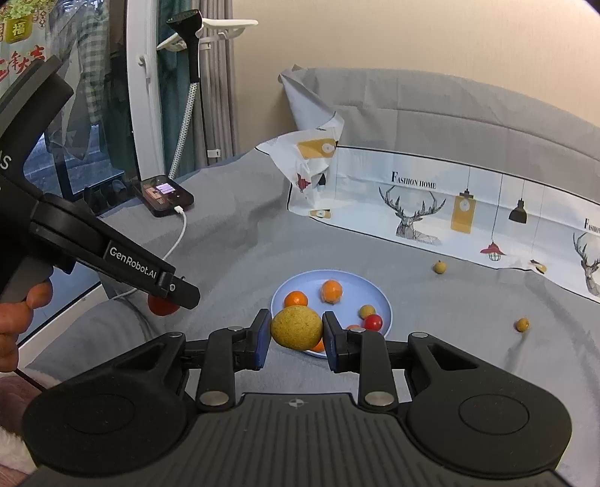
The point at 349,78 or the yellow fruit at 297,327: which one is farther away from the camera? The point at 349,78.
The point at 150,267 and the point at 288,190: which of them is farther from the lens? The point at 288,190.
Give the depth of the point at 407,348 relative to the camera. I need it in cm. 8.9 cm.
